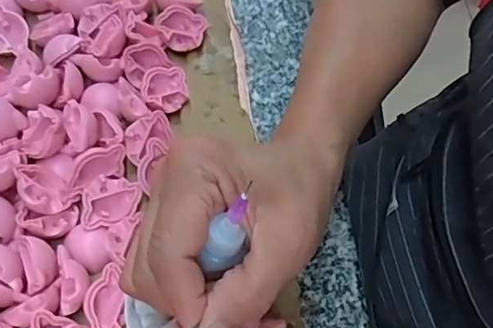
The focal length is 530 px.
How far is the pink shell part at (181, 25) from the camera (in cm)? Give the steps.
Edges: (154, 25), (208, 25)
Actual span ≈ 3.5 cm
Apparent span = 208 − 154 = 54 px
Distance = focal length × actual span / apparent span = 530 × 3.5 / 54 = 34.4 cm
